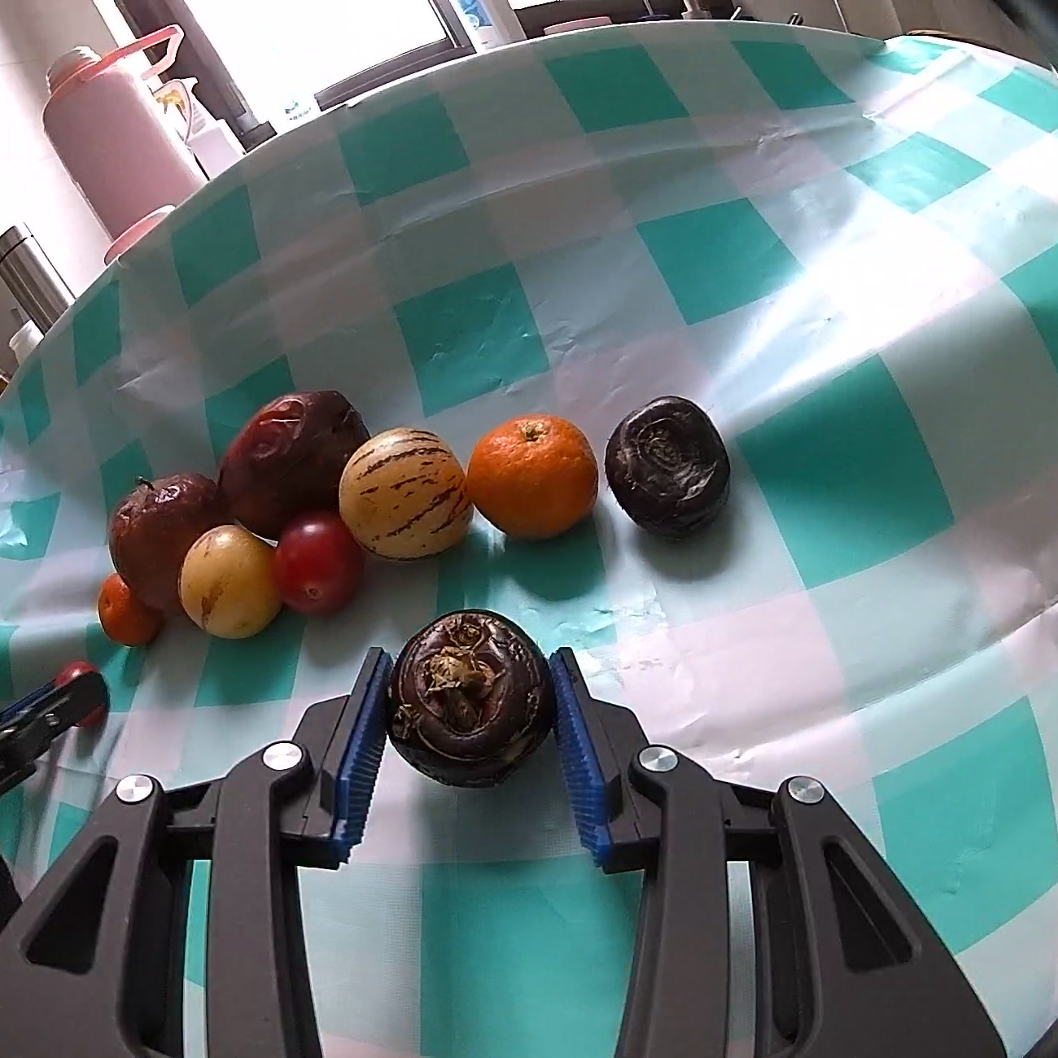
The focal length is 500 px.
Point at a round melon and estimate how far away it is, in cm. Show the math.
Location: (404, 493)
Opposite edges: (387, 430), (418, 558)
Size in pixels = sqrt((418 - 387)^2 + (558 - 430)^2) = 132 px
True size ≈ 4.2 cm
Depth = focal length * true size / size in pixels = 500 * 4.2 / 132 = 15.9 cm
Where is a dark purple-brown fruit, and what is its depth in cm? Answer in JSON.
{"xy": [471, 705], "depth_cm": 10.0}
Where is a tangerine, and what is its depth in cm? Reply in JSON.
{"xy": [532, 473], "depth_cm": 14.5}
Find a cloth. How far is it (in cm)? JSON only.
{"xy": [711, 269], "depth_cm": 15.9}
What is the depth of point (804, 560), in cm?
11.9
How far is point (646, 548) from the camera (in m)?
0.146
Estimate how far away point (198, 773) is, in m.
0.154
